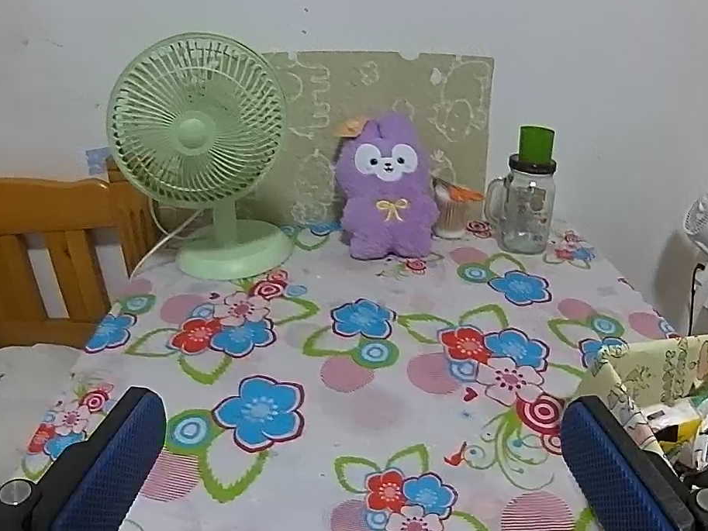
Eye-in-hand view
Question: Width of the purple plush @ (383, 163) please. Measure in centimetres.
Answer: Probably around 13.0 cm.

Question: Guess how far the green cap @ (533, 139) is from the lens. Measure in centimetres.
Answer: The camera is 64.3 cm from the green cap @ (533, 139).

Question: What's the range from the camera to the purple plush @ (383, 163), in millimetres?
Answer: Close to 683 mm.

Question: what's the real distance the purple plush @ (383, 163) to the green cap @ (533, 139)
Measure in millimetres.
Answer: About 223 mm apart.

